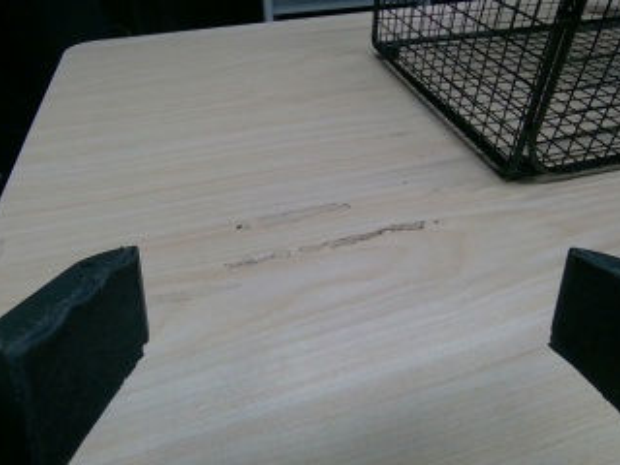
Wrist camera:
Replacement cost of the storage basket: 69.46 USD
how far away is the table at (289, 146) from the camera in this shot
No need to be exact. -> 10in
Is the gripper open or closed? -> The gripper is open.
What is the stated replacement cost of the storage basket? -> 69.46 USD
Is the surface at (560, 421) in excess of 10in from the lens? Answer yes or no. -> No
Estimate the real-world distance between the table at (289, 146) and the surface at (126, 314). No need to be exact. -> 8in
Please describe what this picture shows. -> The picture shows a light wood-grain surface with several dark scuff marks, a black wire mesh basket at the upper right, and two dark gripper fingers at the left and right edges.
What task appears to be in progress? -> Unclear; nothing is being grasped.
